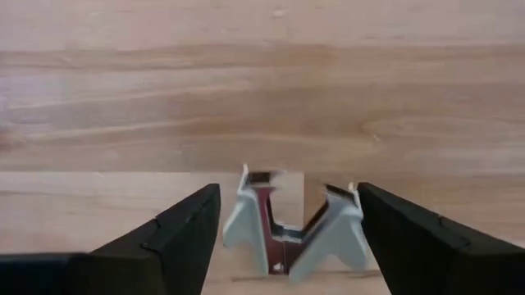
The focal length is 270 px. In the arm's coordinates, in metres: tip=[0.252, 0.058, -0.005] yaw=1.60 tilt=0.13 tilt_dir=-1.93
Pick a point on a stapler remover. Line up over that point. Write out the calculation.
Stapler remover: at (285, 229)
Going straight down, the gripper lands at: (292, 179)
Gap right in the picture ≈ -0.003 m
Gap up in the picture ≈ -0.022 m
Picture right, in the arm's axes = (cos(yaw), sin(yaw)) = (cos(1.60), sin(1.60)) = (-0.029, 1.000)
Picture up, in the arm's axes = (-sin(yaw), cos(yaw)) = (-1.000, -0.029)
Move = gap right × picture right + gap up × picture up = -0.003 × (-0.029, 1.000) + (-0.022) × (-1.000, -0.029) = (0.022, -0.002) m
Goal = tip + move = (0.252, 0.058) + (0.022, -0.002) = (0.274, 0.056) m
Distance to move = √(0.022² + (-0.002)²) = 0.022 m
Already lined up (within 0.02 m)? 0.022 ≥ 0.02, so no
